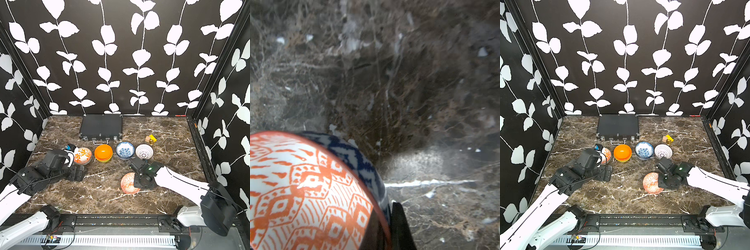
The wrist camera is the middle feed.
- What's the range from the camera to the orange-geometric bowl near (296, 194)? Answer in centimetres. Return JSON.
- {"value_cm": 12.0}
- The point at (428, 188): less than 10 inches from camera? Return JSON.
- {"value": true}
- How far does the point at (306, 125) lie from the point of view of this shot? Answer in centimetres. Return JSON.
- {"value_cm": 15.7}
